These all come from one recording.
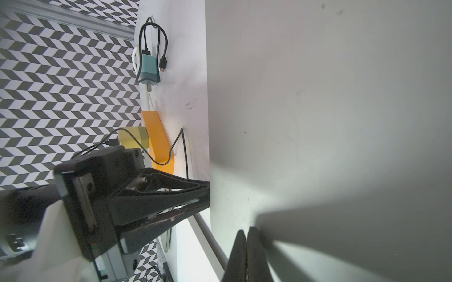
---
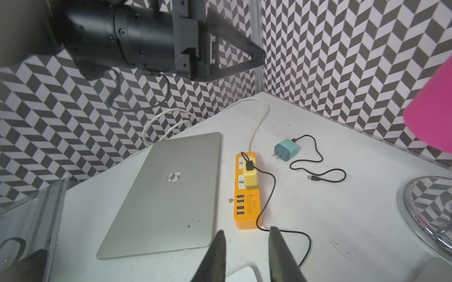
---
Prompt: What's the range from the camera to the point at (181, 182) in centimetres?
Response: Close to 38.6 cm.

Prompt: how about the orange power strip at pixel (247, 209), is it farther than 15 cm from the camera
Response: yes

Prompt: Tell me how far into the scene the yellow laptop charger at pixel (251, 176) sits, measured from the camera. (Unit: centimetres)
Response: 31.9 cm from the camera.

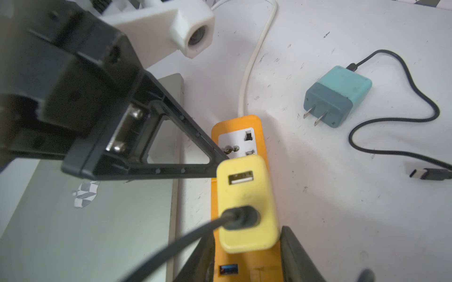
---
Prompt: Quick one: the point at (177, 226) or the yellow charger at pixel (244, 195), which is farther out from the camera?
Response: It's the point at (177, 226).

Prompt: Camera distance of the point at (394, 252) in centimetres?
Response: 11.3 cm.

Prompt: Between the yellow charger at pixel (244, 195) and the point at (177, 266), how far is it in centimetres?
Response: Around 10.5 cm, point to point.

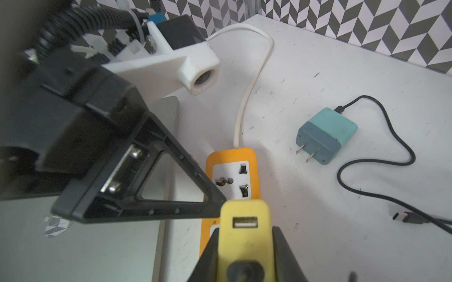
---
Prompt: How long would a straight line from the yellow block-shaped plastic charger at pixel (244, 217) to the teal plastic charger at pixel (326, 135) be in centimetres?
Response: The distance is about 13.1 cm.

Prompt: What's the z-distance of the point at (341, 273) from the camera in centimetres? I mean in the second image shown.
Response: Estimated at 23.1 cm.

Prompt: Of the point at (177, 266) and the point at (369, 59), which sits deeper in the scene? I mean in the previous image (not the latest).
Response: The point at (369, 59) is further.

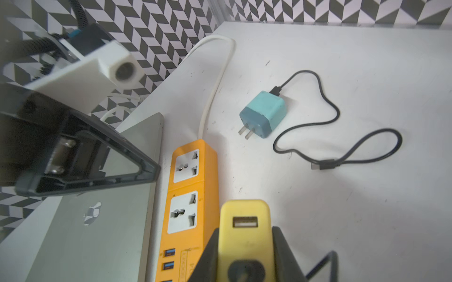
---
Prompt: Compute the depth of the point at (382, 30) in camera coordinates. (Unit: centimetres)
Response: Close to 23.1 cm.

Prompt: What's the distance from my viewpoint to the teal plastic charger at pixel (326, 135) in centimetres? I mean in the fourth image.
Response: 16.3 cm, roughly.

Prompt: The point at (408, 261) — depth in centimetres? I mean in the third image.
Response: The camera is 11.0 cm from the point at (408, 261).

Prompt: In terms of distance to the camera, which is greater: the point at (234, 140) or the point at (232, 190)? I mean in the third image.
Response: I think the point at (234, 140).

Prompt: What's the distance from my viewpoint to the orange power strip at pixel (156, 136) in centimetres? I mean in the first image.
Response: About 29.4 cm.

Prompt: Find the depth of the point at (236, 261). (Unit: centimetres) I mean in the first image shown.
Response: Roughly 6.7 cm from the viewpoint.

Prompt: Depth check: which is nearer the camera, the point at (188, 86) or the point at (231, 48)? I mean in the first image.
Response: It looks like the point at (231, 48) is nearer.

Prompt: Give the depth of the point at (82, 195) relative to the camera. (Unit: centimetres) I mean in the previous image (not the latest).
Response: It's 8.1 cm away.

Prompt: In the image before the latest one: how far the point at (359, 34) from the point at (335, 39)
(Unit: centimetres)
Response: Estimated: 4.2 cm.

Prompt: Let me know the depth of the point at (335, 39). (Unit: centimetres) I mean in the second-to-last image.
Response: It's about 31.2 cm away.

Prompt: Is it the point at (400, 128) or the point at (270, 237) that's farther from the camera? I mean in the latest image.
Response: It would be the point at (400, 128).

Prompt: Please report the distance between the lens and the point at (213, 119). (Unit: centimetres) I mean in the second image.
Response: I'd say 59.0 cm.

